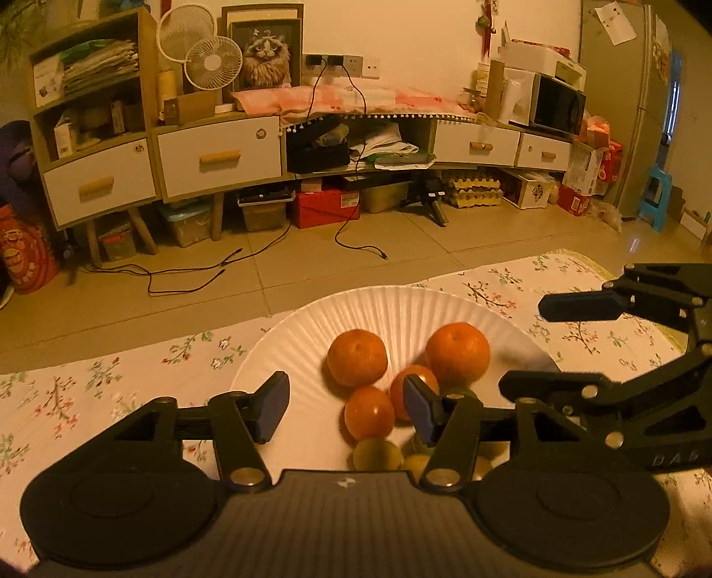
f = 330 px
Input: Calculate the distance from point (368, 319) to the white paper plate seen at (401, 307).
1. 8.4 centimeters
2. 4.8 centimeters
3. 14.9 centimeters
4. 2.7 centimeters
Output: 4. 2.7 centimeters
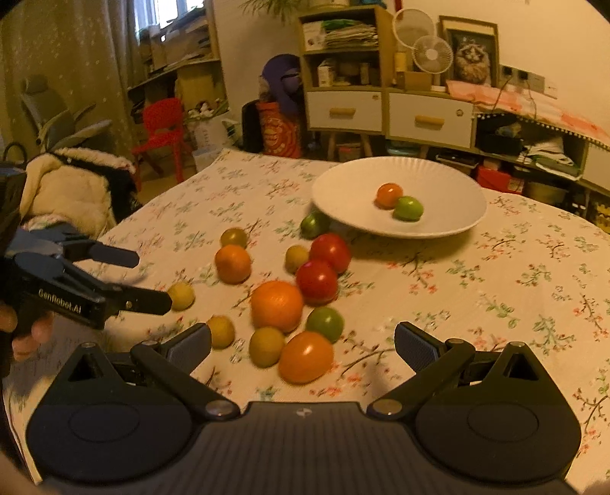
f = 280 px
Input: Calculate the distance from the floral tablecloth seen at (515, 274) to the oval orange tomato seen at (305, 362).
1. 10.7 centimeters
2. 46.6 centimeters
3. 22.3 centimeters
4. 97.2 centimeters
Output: 3. 22.3 centimeters
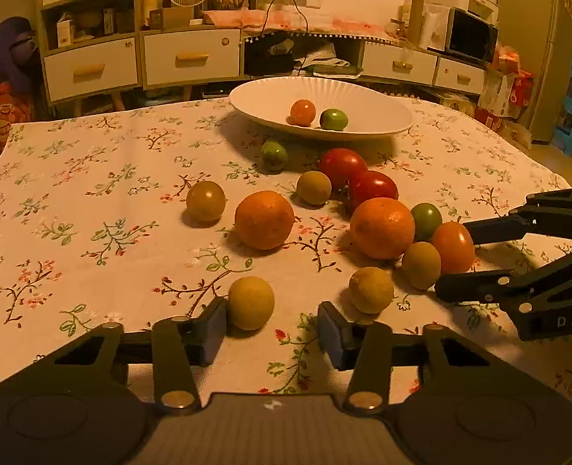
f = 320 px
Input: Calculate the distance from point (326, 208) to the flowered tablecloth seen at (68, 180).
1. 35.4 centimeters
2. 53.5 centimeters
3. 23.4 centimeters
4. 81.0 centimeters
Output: 3. 23.4 centimeters
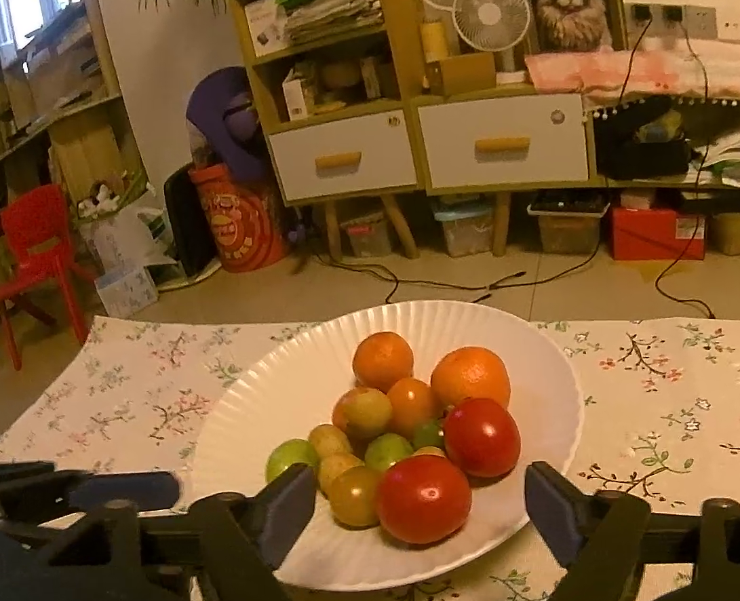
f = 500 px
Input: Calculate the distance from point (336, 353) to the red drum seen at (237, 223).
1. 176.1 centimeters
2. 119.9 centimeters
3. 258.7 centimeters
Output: 2. 119.9 centimeters
